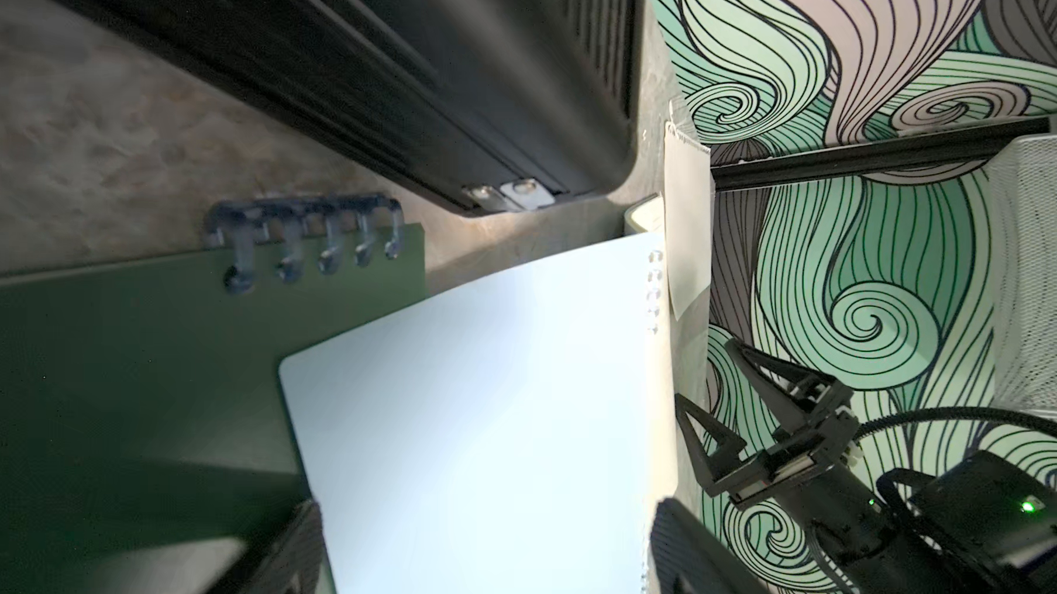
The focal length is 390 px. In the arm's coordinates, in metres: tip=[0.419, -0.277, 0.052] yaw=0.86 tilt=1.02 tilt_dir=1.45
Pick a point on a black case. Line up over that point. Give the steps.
Black case: at (446, 53)
Where the gripper would land: (402, 476)
Error right in the picture ≈ -0.033 m, after correcting for the viewing angle (in raw pixels, the point is right of the landing spot)
Error up in the picture ≈ 0.084 m
Picture right, in the arm's axes = (cos(yaw), sin(yaw)) = (cos(0.86), sin(0.86)) = (0.652, 0.758)
Picture up, in the arm's axes = (-sin(yaw), cos(yaw)) = (-0.758, 0.652)
Move = error right · picture right + error up · picture up = -0.033 · (0.652, 0.758) + 0.084 · (-0.758, 0.652) = (-0.085, 0.030) m
Goal = tip + move = (0.419, -0.277) + (-0.085, 0.030) = (0.334, -0.247) m
Length of the move = √((-0.085)² + 0.030²) = 0.090 m
Lined up to begin with (within 0.02 m)? 0.090 ≥ 0.02, so no
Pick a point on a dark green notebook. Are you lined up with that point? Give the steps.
Dark green notebook: at (119, 465)
Where the gripper would land: (402, 476)
Error right in the picture ≈ -0.061 m
Error up in the picture ≈ 0.022 m
Picture right, in the arm's axes = (cos(yaw), sin(yaw)) = (cos(0.86), sin(0.86)) = (0.652, 0.758)
Picture up, in the arm's axes = (-sin(yaw), cos(yaw)) = (-0.758, 0.652)
Move = error right · picture right + error up · picture up = -0.061 · (0.652, 0.758) + 0.022 · (-0.758, 0.652) = (-0.056, -0.032) m
Goal = tip + move = (0.419, -0.277) + (-0.056, -0.032) = (0.363, -0.309) m
Length of the move = √((-0.056)² + (-0.032)²) = 0.064 m
Lined up (within 0.02 m)? 0.064 ≥ 0.02, so no
